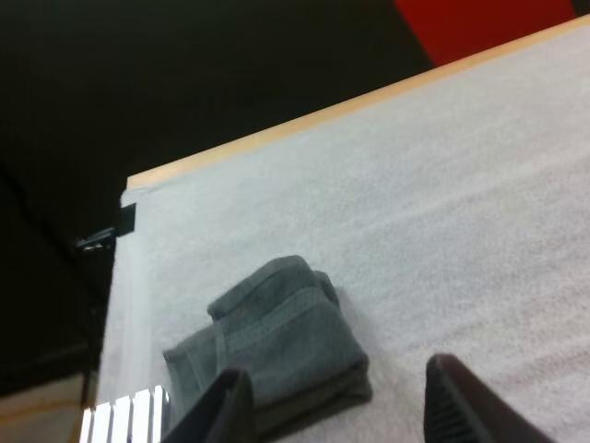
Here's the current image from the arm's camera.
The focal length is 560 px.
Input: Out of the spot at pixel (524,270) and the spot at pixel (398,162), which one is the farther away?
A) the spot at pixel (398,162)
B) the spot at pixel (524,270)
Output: A
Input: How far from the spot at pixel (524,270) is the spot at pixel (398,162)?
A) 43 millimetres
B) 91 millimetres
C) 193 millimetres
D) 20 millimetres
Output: C
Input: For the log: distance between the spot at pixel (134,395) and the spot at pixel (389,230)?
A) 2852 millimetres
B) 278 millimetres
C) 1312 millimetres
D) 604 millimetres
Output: B
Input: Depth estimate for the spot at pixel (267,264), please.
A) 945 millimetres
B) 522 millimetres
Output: B
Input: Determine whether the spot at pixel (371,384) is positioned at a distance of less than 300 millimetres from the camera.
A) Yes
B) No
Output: B
